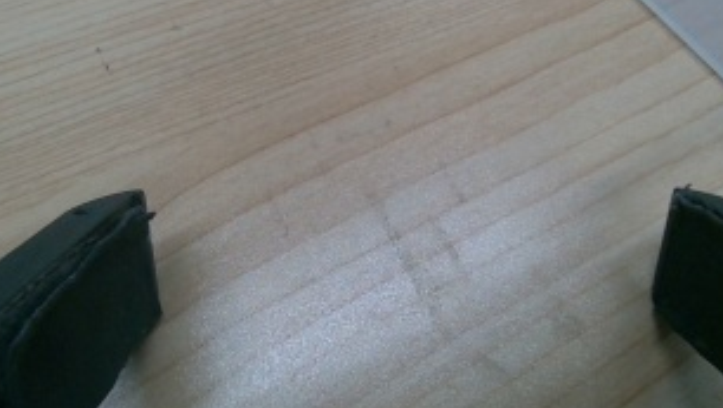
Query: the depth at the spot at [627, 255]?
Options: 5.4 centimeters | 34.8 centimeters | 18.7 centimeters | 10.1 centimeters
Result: 10.1 centimeters
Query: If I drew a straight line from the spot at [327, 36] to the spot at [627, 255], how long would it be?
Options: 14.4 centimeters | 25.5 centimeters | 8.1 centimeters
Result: 8.1 centimeters
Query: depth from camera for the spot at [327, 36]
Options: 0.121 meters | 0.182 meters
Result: 0.121 meters
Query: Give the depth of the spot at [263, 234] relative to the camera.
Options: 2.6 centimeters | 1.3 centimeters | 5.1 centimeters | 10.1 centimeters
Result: 10.1 centimeters
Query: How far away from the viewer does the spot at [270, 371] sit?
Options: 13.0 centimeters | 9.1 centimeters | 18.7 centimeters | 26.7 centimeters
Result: 9.1 centimeters
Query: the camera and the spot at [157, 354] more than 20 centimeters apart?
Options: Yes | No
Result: No
